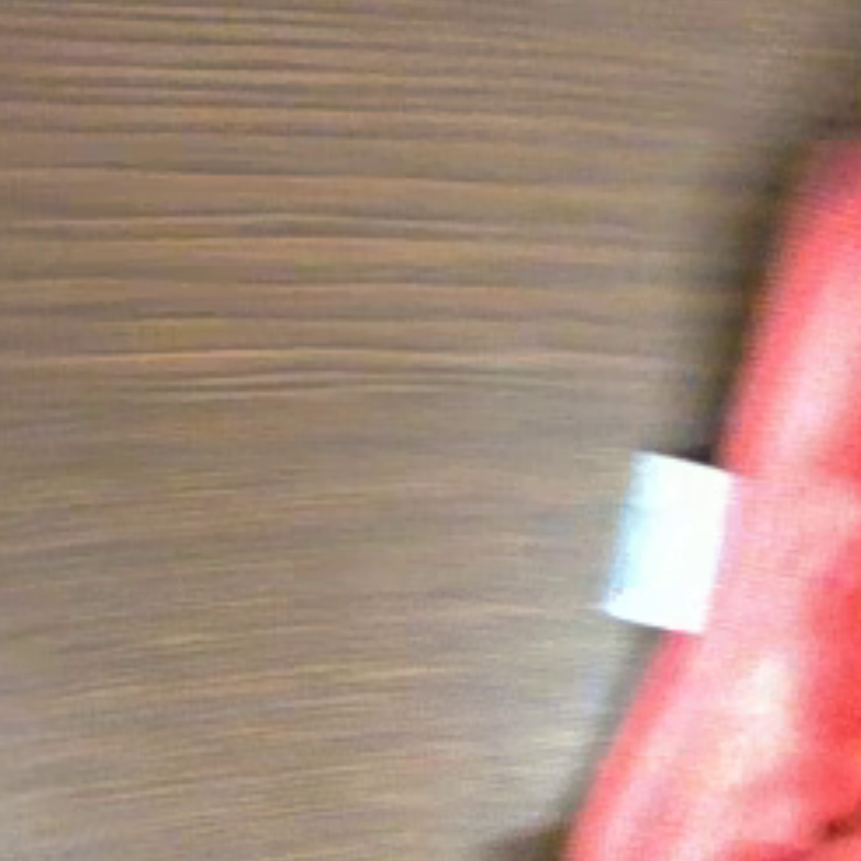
1. How wide must the gripper open to fit around the white care label at (677, 491)? No need to be exact.
About 0.02 meters.
2. What is the real-world size of the white care label at (677, 491) at its longest? No need to be exact.
About 0.03 meters.
